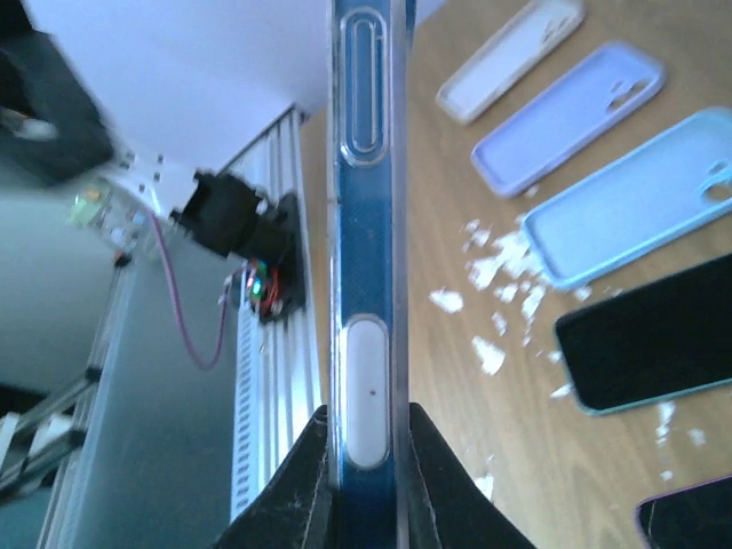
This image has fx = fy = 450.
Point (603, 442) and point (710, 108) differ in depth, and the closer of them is point (603, 442).
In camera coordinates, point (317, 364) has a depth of 0.456 metres.
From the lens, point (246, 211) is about 0.498 metres away.
